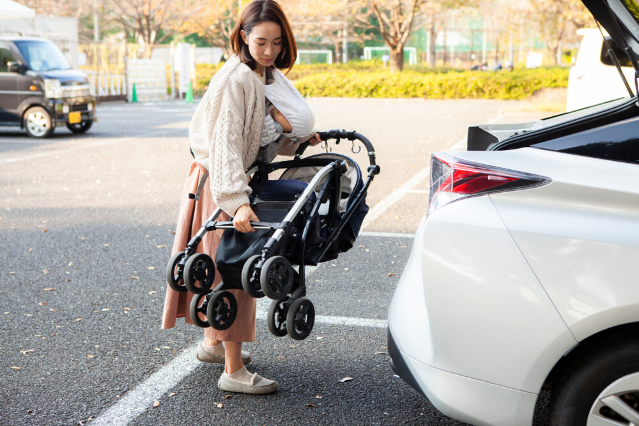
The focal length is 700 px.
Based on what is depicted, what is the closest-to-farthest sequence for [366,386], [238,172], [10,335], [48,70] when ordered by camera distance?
[238,172] → [366,386] → [10,335] → [48,70]

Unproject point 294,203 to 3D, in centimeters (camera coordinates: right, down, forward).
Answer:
(-10, -4, 274)

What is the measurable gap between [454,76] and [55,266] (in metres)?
23.0

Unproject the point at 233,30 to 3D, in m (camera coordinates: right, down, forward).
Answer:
(-0.36, -0.77, 2.92)

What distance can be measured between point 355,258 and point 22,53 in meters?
11.2

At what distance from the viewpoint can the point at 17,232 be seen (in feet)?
20.7

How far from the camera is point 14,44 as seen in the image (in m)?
14.1

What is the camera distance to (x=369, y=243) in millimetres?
5840

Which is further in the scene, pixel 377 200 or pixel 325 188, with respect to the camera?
pixel 377 200

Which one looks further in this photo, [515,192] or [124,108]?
[124,108]

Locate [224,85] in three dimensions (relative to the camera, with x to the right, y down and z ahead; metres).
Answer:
(-0.37, -0.50, 2.74)

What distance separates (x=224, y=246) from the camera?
2.73m

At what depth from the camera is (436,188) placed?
97.1 inches

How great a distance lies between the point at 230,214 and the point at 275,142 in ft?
1.40

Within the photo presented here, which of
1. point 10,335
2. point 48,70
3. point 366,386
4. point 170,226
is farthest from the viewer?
point 48,70

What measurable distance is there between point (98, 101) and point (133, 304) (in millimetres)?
21408

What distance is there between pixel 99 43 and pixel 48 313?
23944mm

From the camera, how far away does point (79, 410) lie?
3.04 metres

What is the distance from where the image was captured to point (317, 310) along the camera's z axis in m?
4.29

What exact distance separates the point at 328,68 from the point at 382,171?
33894 mm

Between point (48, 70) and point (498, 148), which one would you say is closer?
point (498, 148)

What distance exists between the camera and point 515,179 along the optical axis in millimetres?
2250

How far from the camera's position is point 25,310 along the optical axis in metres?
4.30
